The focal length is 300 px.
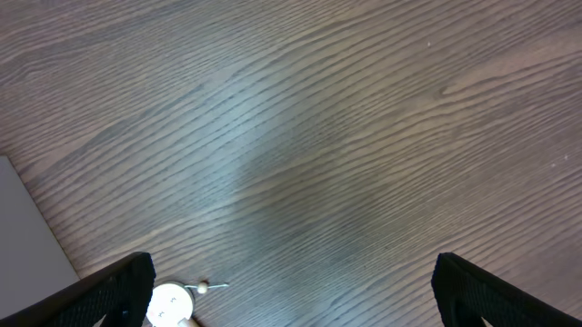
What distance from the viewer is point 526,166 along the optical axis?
0.360 metres

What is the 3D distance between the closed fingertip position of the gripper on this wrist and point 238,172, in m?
0.237

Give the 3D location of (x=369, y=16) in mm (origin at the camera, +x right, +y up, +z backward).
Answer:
(92, 165, -332)

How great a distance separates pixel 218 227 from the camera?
325 mm

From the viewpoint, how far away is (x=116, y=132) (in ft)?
1.017

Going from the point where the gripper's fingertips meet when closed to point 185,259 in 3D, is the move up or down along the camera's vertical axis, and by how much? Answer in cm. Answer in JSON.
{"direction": "down", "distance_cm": 7.2}

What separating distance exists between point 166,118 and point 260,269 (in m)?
0.195

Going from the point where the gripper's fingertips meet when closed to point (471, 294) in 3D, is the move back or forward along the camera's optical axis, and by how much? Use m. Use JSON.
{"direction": "back", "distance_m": 0.020}

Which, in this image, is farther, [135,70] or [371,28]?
[371,28]

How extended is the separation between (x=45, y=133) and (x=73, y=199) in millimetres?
74

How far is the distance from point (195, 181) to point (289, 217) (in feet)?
0.363

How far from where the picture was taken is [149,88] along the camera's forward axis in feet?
1.021

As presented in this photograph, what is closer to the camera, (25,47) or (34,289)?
(34,289)

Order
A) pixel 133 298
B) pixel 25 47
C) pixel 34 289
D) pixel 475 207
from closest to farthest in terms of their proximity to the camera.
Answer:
pixel 133 298
pixel 34 289
pixel 25 47
pixel 475 207

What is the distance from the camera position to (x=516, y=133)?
35.7 centimetres

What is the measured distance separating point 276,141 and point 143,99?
14.9cm

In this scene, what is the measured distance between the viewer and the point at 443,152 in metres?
0.348

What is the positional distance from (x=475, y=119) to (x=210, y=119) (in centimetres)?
30.9

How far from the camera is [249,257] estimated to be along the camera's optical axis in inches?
12.97

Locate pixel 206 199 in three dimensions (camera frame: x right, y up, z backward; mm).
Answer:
(-89, -41, -322)

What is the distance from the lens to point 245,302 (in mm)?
331

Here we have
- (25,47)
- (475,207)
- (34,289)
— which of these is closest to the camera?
(34,289)

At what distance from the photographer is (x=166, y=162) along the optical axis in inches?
12.45

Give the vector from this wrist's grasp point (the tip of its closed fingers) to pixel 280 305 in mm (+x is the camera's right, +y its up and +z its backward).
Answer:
(-9, -129, -241)

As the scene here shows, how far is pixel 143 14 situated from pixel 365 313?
16.38 inches

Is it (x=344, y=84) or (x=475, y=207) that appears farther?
(x=475, y=207)

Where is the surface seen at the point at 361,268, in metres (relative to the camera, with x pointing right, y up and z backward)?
(0.085, -0.124, -0.343)
